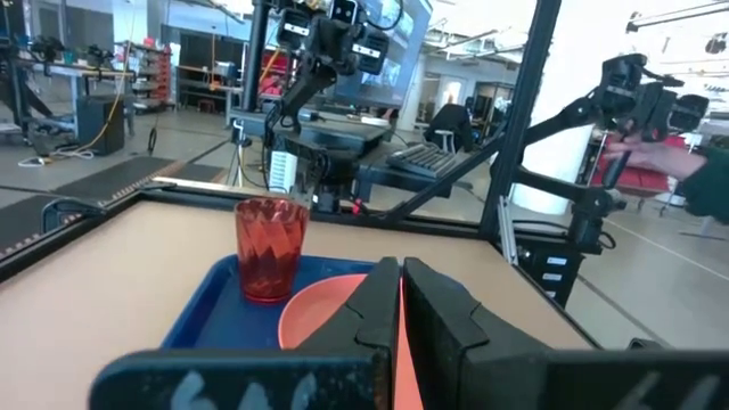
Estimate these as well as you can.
Give me the depth of point <583, 60>.
A. 6.890 metres B. 2.575 metres C. 11.269 metres D. 4.212 metres
D
Point <347, 228> from point <596, 49>, distance?
A. 4.628 metres B. 1.726 metres C. 2.827 metres D. 1.054 metres
A
is point <456, 361> nearer to camera compared to point <195, 277>
A. Yes B. No
A
